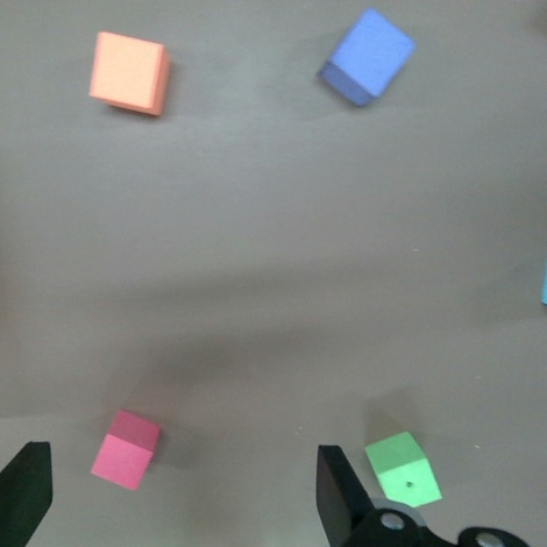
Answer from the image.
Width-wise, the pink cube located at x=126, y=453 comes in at 2 inches.
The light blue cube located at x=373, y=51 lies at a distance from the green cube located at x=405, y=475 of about 18 inches.
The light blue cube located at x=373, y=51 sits 17 inches from the camera.
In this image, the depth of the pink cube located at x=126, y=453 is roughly 21 inches.
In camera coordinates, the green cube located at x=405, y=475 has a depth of 21 inches.
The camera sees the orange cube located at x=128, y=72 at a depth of 17 inches.
